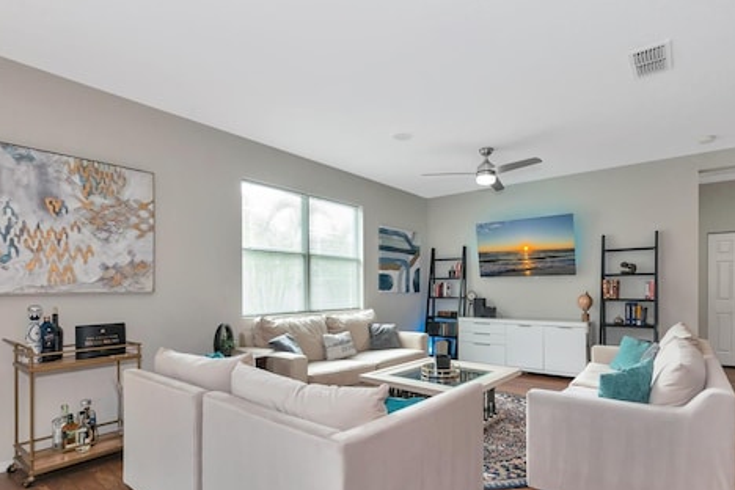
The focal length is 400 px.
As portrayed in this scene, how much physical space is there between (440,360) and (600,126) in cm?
268

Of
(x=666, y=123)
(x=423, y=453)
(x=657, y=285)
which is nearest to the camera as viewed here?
(x=423, y=453)

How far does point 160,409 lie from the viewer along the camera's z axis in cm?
213

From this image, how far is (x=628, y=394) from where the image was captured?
6.32ft

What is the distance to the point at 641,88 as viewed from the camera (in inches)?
115

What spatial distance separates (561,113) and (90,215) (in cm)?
387

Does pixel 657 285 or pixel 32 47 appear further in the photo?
pixel 657 285

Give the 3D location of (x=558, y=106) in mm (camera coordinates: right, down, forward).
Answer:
(1619, -1150, 3282)

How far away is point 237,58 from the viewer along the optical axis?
9.36 ft

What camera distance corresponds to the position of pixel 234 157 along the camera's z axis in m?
4.26

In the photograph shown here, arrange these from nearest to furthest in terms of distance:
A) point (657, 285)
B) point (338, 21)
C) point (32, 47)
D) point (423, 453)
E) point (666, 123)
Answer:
point (423, 453) < point (338, 21) < point (32, 47) < point (666, 123) < point (657, 285)

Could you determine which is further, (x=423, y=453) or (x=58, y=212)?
(x=58, y=212)

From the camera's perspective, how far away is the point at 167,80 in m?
3.21

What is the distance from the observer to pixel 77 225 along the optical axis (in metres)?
3.23

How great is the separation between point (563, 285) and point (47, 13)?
5.53 meters

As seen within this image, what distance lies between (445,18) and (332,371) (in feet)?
9.48

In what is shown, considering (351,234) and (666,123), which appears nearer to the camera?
(666,123)

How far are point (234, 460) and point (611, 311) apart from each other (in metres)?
4.86

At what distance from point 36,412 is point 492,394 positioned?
3369mm

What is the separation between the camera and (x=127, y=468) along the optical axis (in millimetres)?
2428

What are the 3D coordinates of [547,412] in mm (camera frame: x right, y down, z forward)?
(1038, 964, 2099)

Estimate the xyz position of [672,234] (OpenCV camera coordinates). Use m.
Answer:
(3.72, -0.12, 4.44)

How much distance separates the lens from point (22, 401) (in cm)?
293
